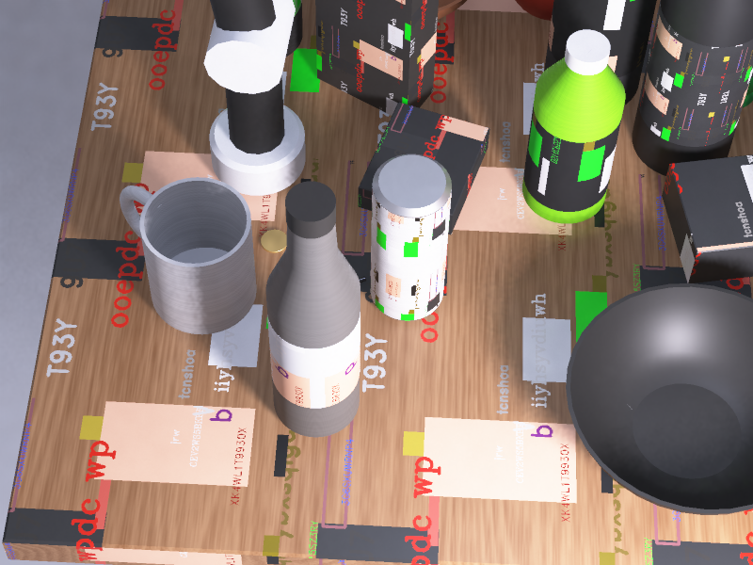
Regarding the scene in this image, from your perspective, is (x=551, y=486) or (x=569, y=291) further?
(x=569, y=291)

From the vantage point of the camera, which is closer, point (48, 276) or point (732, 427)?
point (732, 427)

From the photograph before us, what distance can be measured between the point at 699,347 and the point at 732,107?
0.182m

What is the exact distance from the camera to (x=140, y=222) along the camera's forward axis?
46.97 inches

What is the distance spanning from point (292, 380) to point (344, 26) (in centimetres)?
30.8

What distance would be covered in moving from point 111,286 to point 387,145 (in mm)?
232

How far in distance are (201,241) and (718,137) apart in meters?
0.391

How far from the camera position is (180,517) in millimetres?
1162

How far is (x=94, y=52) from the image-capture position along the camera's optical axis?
54.83 inches

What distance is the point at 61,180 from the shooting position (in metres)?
2.462

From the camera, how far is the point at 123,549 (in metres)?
1.151

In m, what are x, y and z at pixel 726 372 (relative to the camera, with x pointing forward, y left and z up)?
(1.220, -0.245, -0.063)

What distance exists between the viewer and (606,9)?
1.266m

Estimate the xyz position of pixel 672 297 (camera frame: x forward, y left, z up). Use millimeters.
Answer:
(1211, -206, -10)

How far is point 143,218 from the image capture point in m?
1.195

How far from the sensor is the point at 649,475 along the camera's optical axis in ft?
3.865

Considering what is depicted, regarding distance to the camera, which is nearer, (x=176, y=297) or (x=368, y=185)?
(x=176, y=297)
